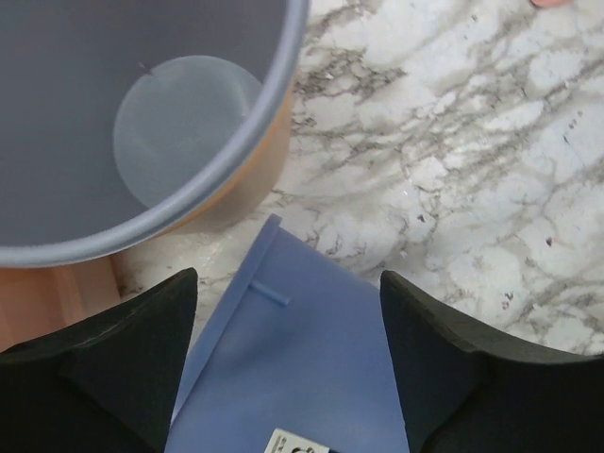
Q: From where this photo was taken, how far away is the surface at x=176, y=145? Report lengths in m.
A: The surface at x=176, y=145 sits 0.428 m from the camera.
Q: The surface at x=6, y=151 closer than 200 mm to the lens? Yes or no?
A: no
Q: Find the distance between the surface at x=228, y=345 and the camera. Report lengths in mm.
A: The estimated depth of the surface at x=228, y=345 from the camera is 199 mm.
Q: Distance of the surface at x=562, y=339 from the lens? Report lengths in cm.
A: The surface at x=562, y=339 sits 42.6 cm from the camera.
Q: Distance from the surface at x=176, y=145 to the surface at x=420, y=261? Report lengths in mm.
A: The surface at x=420, y=261 and the surface at x=176, y=145 sit about 313 mm from each other.
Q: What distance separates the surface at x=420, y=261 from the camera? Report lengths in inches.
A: From the viewpoint of this photo, the surface at x=420, y=261 is 16.8 in away.
